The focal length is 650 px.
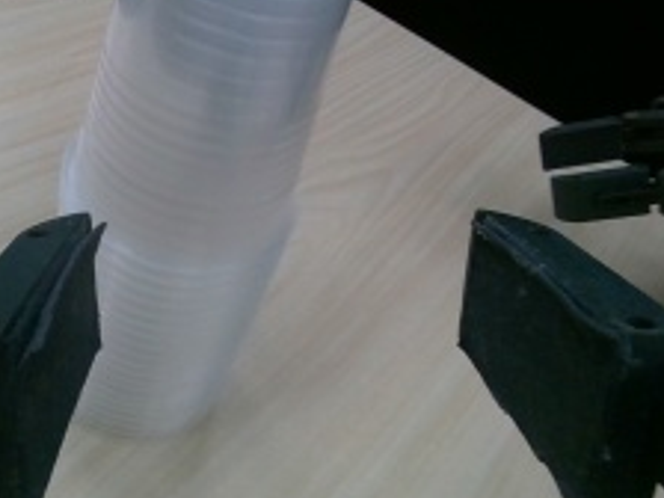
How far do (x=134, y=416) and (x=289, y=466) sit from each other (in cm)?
6.4

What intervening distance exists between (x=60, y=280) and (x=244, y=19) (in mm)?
74

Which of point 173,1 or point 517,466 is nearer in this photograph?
point 173,1

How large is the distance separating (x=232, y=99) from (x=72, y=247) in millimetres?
64

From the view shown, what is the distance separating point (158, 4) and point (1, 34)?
0.291 m

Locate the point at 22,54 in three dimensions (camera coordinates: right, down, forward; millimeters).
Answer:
(-184, -116, 353)

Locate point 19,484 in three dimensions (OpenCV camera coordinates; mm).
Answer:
(-35, 27, 68)

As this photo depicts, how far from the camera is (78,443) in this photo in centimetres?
22.0

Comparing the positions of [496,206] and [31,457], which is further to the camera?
[496,206]

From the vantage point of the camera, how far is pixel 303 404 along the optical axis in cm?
26.8

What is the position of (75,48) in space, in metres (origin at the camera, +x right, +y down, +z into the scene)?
(-0.159, -0.124, 0.374)

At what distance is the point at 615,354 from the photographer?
73 millimetres

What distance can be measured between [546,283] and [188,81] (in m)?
0.088

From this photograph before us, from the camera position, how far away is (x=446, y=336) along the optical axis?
1.069ft

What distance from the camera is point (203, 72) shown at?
0.136 metres

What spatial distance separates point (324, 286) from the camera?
12.53 inches

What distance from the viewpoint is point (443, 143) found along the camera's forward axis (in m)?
0.450

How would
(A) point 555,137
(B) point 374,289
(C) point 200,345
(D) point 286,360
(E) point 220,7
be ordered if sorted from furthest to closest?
(A) point 555,137 > (B) point 374,289 > (D) point 286,360 > (C) point 200,345 > (E) point 220,7

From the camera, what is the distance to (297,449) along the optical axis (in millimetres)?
254

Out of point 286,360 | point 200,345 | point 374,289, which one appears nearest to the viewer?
point 200,345

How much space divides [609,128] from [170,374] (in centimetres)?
27.6

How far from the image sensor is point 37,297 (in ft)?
0.239
